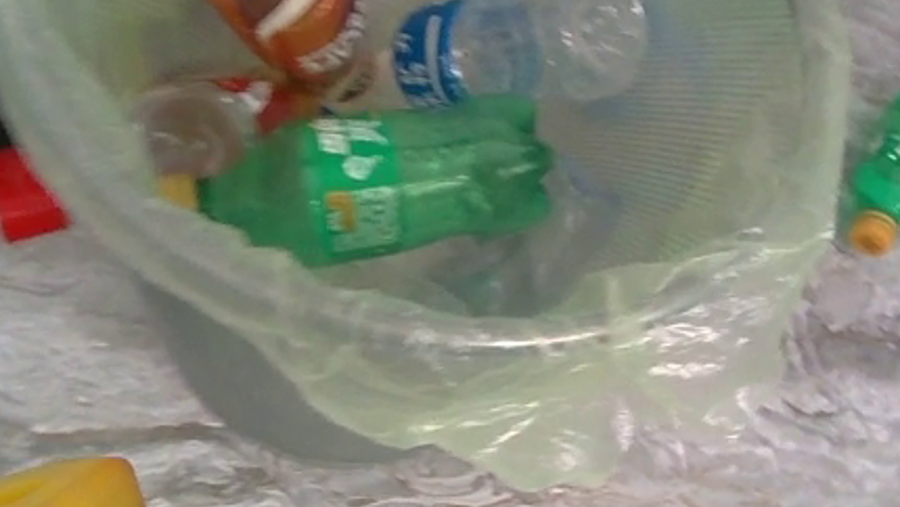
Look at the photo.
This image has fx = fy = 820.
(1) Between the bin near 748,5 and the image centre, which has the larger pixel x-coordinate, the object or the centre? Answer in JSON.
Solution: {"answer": "the object"}
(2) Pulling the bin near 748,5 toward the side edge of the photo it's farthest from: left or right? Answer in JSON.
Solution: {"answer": "left"}
